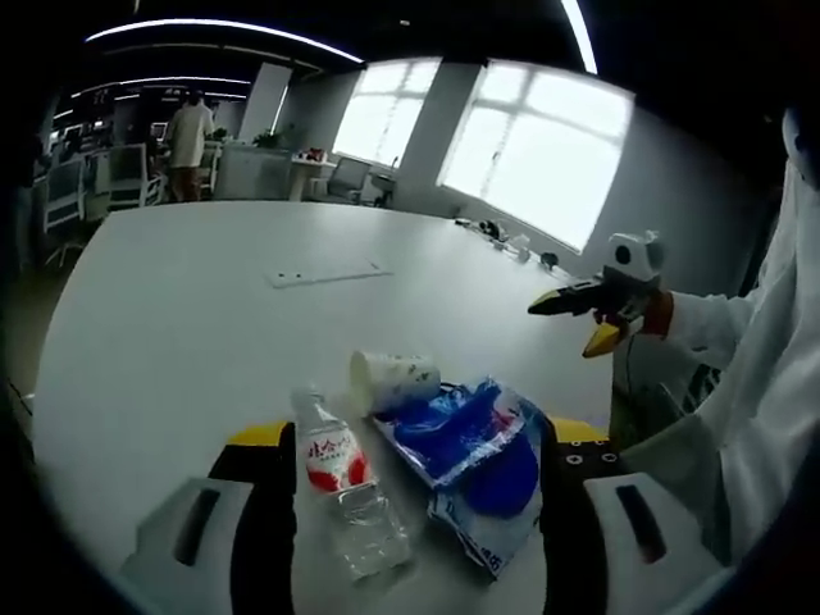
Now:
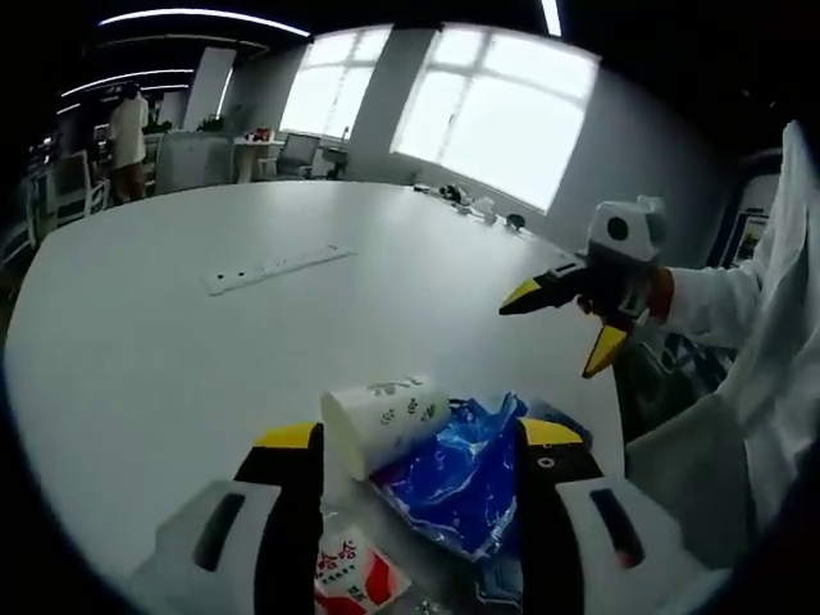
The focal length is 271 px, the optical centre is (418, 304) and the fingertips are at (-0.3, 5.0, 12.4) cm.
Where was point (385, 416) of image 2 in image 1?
[391, 370]
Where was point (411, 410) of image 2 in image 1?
[410, 371]
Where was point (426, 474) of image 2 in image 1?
[413, 418]
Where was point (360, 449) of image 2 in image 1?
[369, 388]
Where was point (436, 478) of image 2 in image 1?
[419, 421]
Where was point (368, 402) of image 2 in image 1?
[382, 359]
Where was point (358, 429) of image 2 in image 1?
[371, 374]
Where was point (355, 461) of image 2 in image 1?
[365, 398]
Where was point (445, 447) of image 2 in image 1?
[433, 409]
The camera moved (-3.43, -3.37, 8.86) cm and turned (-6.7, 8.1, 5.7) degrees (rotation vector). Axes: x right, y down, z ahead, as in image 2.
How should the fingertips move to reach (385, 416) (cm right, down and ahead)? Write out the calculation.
Same point in image 1: (391, 370)
Lens distortion: too large to triangulate
Depth by eye ≈ 15.8 cm
Right of the camera ≈ -2.1 cm
Down from the camera ≈ 7.0 cm
Offset = (right, down, depth) − fingertips = (-2.1, 7.0, 15.8) − (-0.3, 5.0, 12.4) = (-1.8, 2.0, 3.4) cm
Is that point where the fingertips would close? no
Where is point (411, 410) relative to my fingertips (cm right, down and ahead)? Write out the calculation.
Same point in image 1: (410, 371)
Lens distortion: small
Corrected for the turn = (410, 371) rotated by (6.7, -8.1, -5.7) degrees = (377, 341)
Parallax in y = 341 − 410 = -69 px
Pixels from centre = 341 − 304 = 37 px
Depth = (focal length × move down − pixels from centre × move ahead) / parallax = (271 × (-3.37) − 37 × 8.86) / (-69) = (-913.27 − 327.82) / (-69) = -1241.09 / (-69) = 18.0 cm
Right of the camera ≈ -0.5 cm
Down from the camera ≈ 7.4 cm
Offset = (right, down, depth) − fingertips = (-0.5, 7.4, 18.0) − (-0.3, 5.0, 12.4) = (-0.2, 2.4, 5.6) cm
Is that point where the fingertips would close? no
